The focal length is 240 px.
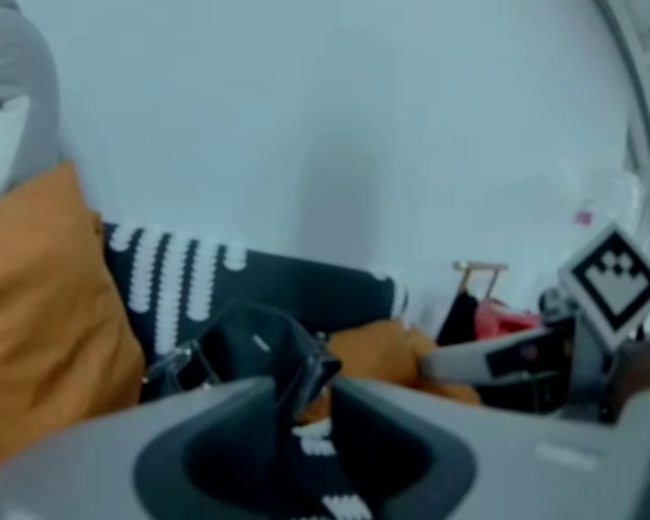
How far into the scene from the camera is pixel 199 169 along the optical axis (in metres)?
0.460

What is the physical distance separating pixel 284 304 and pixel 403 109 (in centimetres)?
56.2

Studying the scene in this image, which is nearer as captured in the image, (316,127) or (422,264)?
(316,127)

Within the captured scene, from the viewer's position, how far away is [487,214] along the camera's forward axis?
0.750 metres

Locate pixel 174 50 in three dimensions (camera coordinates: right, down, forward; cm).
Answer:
(-29.9, -43.6, 34.6)

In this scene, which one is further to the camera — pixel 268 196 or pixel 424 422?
pixel 268 196

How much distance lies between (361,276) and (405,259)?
15.9 cm

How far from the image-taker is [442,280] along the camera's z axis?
30.97 inches

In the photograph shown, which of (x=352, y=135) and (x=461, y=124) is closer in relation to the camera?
(x=352, y=135)

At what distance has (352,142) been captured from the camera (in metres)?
0.538

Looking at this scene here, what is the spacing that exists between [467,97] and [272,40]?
1.808 feet

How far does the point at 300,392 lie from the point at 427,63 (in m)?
0.789

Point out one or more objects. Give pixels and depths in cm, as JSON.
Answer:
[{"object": "backpack", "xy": [260, 349], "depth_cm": 38.5}]

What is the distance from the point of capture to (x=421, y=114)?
56.0cm

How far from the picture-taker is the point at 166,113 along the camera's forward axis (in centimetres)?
39.2

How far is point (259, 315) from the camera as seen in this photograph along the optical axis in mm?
429

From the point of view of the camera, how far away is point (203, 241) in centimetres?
50.4

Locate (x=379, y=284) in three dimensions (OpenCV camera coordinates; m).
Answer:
(0.151, 0.069, 0.662)
